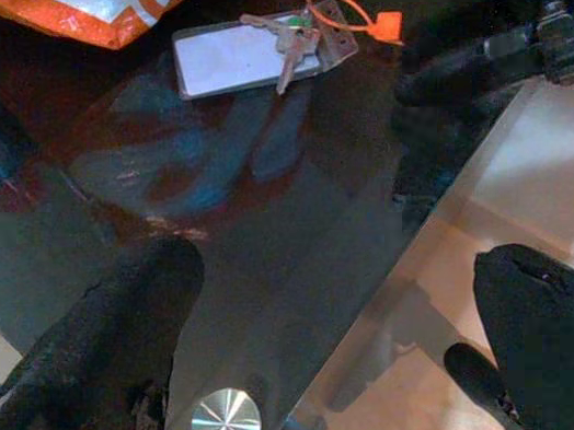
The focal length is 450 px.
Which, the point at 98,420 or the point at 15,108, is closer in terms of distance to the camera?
the point at 98,420

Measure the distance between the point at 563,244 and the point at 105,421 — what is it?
928 mm

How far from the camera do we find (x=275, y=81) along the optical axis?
0.925 feet

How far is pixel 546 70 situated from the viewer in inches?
8.98

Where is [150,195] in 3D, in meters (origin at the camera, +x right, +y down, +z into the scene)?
(-0.075, -0.011, 0.251)

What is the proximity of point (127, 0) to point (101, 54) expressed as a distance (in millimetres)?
39

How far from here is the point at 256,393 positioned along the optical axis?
0.205 meters

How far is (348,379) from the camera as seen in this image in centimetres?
74.0

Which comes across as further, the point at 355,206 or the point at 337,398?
the point at 337,398

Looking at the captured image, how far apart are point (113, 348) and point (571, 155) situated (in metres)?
0.751

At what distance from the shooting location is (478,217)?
846 millimetres

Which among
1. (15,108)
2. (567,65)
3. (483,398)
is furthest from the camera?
(483,398)

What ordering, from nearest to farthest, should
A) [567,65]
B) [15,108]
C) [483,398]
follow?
[567,65] → [15,108] → [483,398]

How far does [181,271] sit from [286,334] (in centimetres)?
13.8

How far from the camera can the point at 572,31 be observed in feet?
0.699

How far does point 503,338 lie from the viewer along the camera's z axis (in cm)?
8.7

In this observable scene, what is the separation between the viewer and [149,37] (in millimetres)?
310

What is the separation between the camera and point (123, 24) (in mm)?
293

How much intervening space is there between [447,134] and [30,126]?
251 mm

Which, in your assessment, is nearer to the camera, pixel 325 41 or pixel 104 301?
pixel 104 301

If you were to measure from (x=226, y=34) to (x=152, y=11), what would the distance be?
48 millimetres

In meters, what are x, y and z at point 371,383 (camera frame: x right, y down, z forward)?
(0.143, 0.283, 0.737)

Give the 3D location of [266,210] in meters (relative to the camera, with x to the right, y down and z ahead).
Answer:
(-0.011, -0.002, 0.244)
